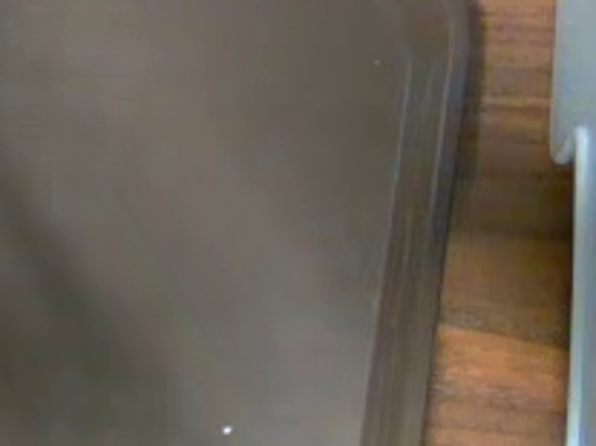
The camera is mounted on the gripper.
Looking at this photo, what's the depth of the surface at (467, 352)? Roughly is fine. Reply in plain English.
Its depth is about 10 inches.
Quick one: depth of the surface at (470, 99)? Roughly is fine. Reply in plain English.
It's roughly 11 inches from the lens.
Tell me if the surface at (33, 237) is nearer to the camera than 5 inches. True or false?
false
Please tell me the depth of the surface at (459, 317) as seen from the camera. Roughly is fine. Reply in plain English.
Looks like 11 inches.
